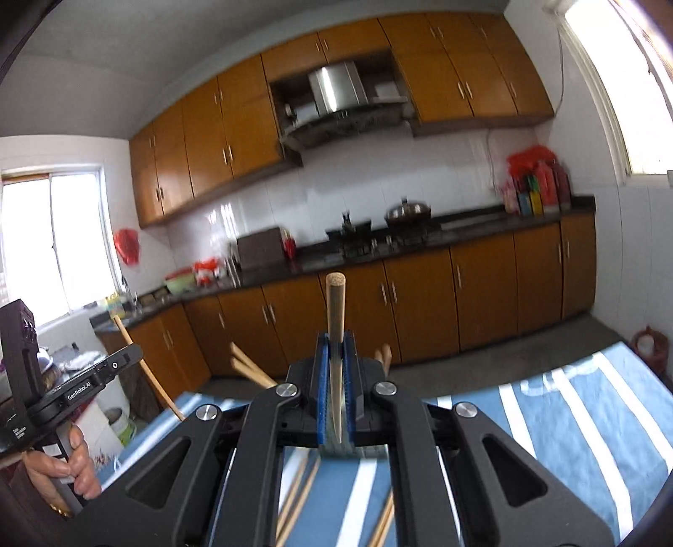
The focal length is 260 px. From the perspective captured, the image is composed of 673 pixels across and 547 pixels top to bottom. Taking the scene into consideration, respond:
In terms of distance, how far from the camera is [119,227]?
68.86 inches

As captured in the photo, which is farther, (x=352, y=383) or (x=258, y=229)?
(x=258, y=229)

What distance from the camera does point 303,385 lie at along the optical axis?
8.5 centimetres

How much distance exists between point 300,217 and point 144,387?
5.884 feet

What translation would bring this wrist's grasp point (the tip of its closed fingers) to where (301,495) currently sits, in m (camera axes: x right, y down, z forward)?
(-0.057, 0.315, 0.167)

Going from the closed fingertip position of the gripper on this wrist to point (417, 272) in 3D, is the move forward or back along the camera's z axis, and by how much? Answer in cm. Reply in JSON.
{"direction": "forward", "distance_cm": 127.8}

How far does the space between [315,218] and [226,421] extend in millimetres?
2025

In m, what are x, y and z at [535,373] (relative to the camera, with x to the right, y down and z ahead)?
(1.124, 0.563, 1.068)

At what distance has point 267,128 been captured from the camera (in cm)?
155.2

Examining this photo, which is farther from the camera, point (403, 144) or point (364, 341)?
point (403, 144)

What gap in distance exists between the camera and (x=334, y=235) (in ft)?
5.433

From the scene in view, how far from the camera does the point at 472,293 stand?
136.9 centimetres

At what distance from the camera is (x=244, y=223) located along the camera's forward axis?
2.165 meters

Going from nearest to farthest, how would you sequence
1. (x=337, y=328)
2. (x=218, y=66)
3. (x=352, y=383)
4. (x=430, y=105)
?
1. (x=352, y=383)
2. (x=337, y=328)
3. (x=430, y=105)
4. (x=218, y=66)

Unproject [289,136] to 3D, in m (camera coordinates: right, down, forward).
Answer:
(-0.304, -0.882, 1.487)

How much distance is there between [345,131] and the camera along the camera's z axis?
1655 millimetres

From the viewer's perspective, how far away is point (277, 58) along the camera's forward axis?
4.581 feet

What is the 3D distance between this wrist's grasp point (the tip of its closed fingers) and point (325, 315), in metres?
1.461

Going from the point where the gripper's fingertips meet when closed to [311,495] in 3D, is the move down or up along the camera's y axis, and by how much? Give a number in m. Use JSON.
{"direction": "down", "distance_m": 0.315}

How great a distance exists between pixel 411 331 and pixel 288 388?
152.6 centimetres

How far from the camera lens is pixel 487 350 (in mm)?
1459

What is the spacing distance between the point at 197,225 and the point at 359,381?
2.641 metres

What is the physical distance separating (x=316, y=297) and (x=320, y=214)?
2.504ft

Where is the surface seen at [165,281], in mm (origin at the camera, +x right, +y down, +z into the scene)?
(-1612, 74, 2071)

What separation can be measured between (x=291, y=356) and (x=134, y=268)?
5.534 ft

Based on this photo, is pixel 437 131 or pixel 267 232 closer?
pixel 437 131

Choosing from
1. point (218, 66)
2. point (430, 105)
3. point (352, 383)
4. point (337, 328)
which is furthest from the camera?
point (218, 66)
